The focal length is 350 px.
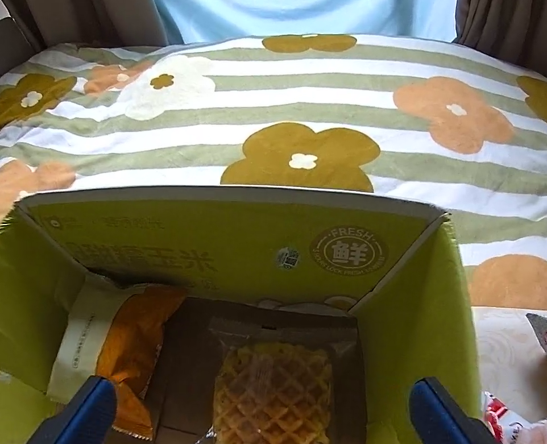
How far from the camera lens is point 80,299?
0.795 ft

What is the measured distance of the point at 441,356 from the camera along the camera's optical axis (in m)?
0.141

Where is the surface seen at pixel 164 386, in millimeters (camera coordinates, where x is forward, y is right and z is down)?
(231, -83, 121)

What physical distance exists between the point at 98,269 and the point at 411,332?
0.811 feet

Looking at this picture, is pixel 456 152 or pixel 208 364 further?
pixel 456 152

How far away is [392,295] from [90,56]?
4.155ft

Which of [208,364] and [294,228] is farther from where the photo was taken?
[208,364]

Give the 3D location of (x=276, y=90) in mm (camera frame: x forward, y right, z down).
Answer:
(781, 8, -312)

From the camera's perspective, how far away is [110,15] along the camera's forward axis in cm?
107.9

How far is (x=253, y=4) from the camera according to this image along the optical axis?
3.690 ft

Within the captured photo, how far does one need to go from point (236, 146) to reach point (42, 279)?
0.487 metres

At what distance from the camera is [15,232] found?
0.705 ft

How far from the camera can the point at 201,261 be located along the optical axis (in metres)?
0.235

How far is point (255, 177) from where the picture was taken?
0.608 m

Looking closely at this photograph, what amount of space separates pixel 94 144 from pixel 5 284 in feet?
2.109

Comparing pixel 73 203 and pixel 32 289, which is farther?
pixel 32 289

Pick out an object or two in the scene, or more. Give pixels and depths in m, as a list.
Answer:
- wrapped waffle (272, 405): 0.192 m
- white-and-orange snack bag (122, 349): 0.205 m
- open green cardboard box (419, 327): 0.167 m

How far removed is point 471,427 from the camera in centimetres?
6.8
